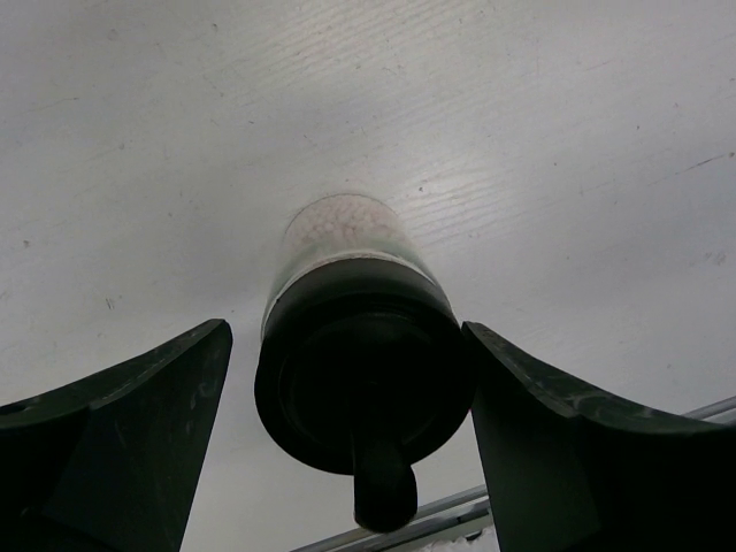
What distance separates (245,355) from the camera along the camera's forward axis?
240 millimetres

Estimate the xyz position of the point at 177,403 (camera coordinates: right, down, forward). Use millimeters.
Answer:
(-45, 30, 111)

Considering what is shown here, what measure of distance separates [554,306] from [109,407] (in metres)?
0.220

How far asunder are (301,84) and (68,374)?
191 millimetres

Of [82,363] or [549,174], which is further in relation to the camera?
[82,363]

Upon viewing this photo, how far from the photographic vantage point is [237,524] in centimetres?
28.8

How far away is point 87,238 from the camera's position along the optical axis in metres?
0.210

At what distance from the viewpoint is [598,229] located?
0.226m

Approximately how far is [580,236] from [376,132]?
4.55 inches

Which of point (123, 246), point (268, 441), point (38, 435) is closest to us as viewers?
point (38, 435)

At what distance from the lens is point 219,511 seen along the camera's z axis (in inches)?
11.10

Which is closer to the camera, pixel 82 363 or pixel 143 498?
pixel 143 498

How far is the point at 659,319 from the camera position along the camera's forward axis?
0.249 meters

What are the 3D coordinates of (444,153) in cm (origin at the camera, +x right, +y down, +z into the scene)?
(3.9, -5.8, 20.7)

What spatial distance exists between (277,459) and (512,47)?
24.9cm

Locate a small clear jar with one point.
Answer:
(351, 345)

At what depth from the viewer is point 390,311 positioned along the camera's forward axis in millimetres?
113

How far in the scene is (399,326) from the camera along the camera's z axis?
114mm
